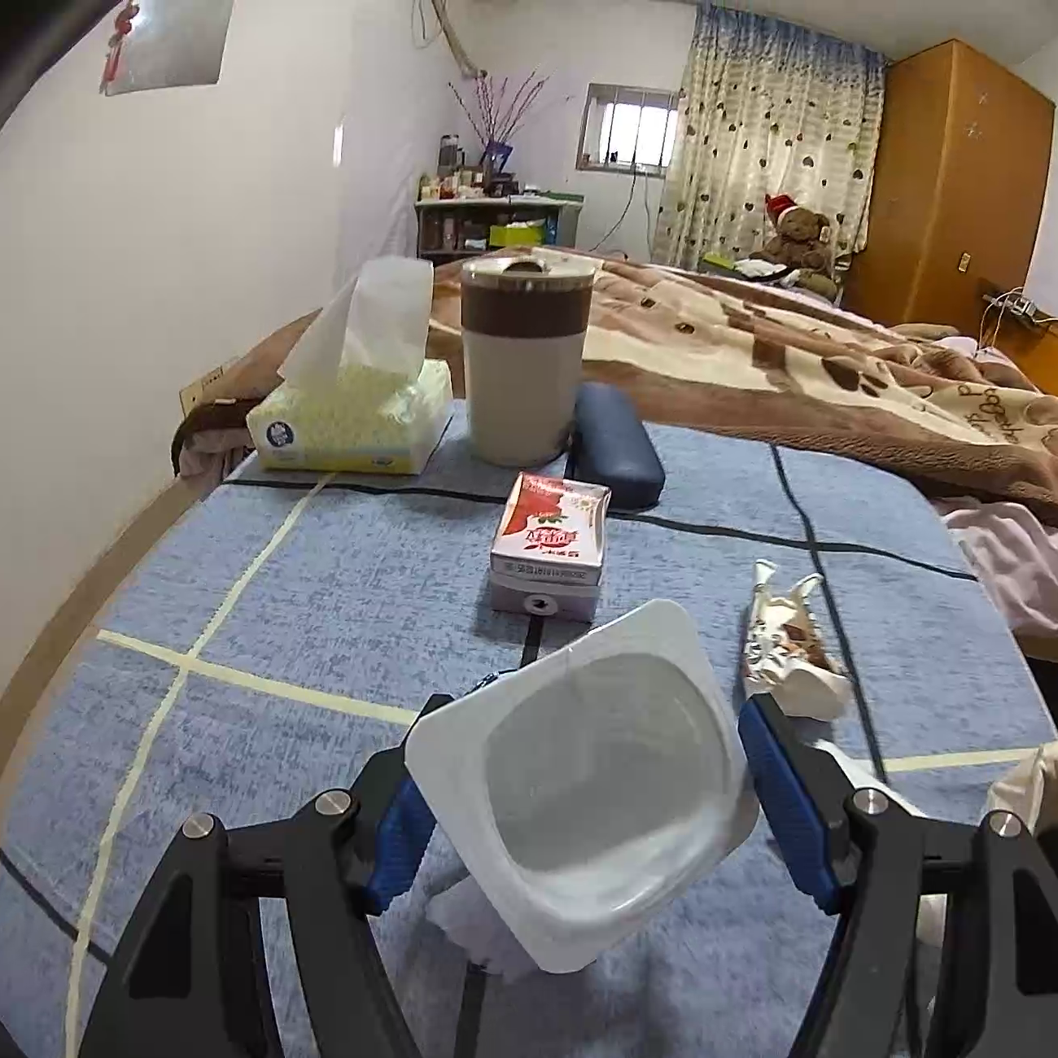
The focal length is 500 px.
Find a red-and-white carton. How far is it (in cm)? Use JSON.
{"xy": [553, 542], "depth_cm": 22.7}
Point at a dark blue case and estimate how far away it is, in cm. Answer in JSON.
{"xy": [614, 456], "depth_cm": 31.6}
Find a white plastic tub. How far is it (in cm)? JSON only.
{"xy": [594, 782], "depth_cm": 9.2}
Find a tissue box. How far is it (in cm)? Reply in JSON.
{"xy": [350, 424], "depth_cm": 28.3}
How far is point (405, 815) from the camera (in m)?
0.08
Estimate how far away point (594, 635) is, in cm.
9.1
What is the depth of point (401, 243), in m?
1.76
